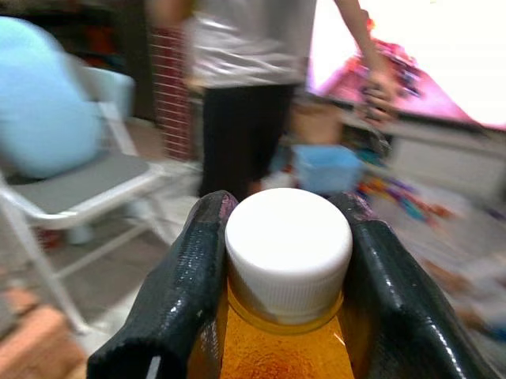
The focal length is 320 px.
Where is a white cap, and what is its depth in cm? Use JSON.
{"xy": [288, 238], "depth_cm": 6.8}
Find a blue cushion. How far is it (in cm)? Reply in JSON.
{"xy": [50, 124], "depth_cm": 92.4}
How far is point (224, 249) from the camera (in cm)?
7.0
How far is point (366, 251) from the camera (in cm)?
6.6
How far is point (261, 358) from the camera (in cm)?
7.7
